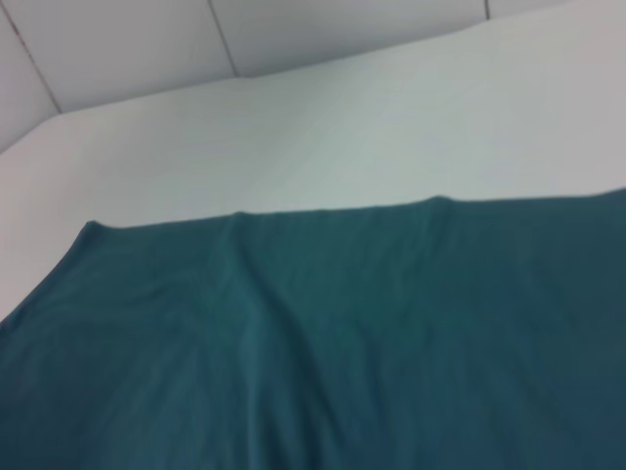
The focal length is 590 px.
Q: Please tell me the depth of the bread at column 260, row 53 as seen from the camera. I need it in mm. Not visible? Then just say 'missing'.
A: missing
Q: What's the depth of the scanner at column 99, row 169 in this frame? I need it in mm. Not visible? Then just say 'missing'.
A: missing
Q: How far away from the viewer does the shirt at column 342, row 333 sit? I need it in mm. Not visible? Then just say 'missing'.
A: 390
